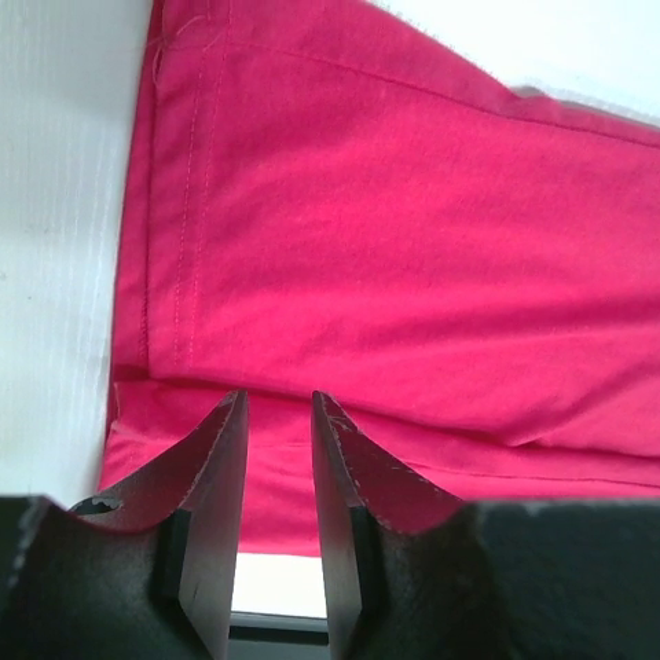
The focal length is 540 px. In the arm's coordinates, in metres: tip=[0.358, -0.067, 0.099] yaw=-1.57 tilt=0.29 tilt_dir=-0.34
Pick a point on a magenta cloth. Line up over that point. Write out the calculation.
Magenta cloth: pixel (422, 244)
Where the gripper would land: (260, 263)
Gap right in the image ≈ 0.065 m
Gap up in the image ≈ 0.007 m
Image right, in the arm's axes = (cos(yaw), sin(yaw)) = (cos(-1.57), sin(-1.57)) = (0.001, -1.000)
Image up, in the arm's axes = (-sin(yaw), cos(yaw)) = (1.000, 0.001)
Move = gap right × image right + gap up × image up = 0.065 × (0.001, -1.000) + 0.007 × (1.000, 0.001) = (0.007, -0.065) m
New position = tip + move = (0.358, -0.067) + (0.007, -0.065) = (0.365, -0.132) m
Length of the move = √(0.007² + (-0.065)²) = 0.065 m
Already lined up (within 0.02 m)? 0.065 ≥ 0.02, so no
